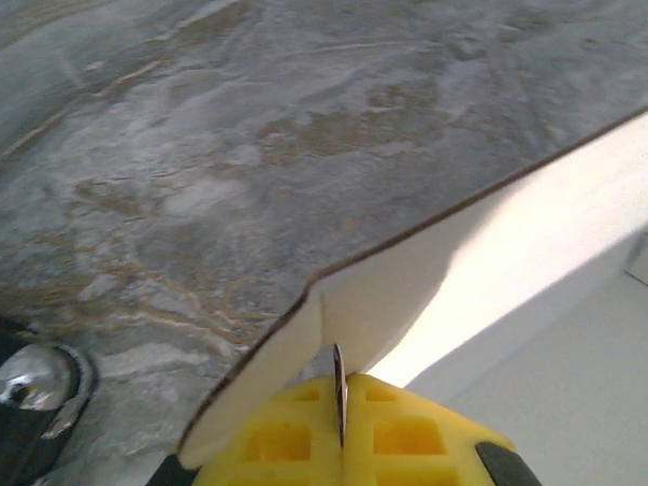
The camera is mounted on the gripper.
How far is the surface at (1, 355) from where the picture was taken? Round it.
12 cm
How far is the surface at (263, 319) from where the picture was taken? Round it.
20 cm
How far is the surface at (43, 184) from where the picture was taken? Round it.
20 cm
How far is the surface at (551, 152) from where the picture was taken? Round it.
27 cm
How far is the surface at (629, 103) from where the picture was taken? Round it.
29 cm
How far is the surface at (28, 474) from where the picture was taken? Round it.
13 cm
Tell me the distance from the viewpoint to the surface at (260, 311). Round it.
20 cm
